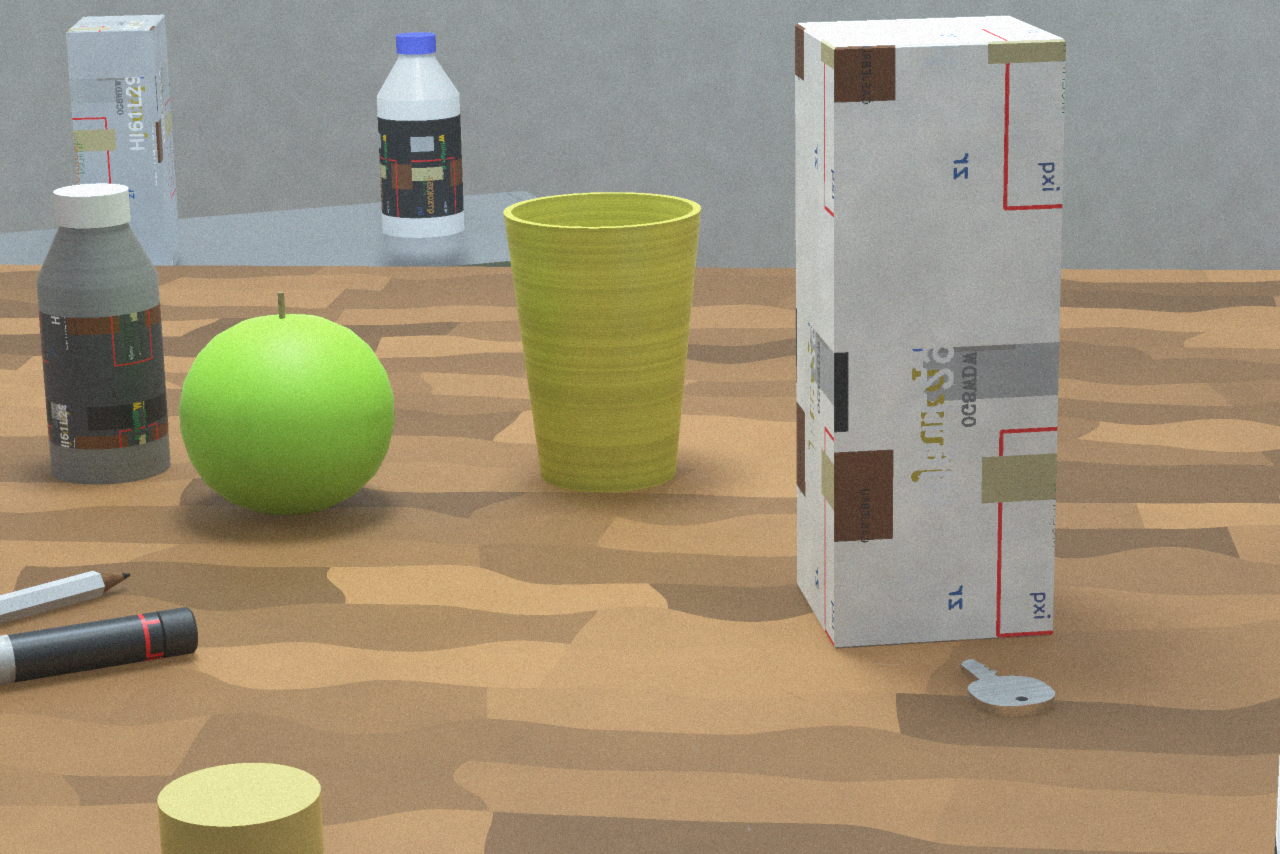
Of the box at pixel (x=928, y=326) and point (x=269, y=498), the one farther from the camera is point (x=269, y=498).
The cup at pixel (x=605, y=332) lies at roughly 1.048 meters from the camera.
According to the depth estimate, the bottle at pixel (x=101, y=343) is 1.082 meters from the camera.
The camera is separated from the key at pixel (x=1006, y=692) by 0.838 meters.
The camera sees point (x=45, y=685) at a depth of 0.870 meters.
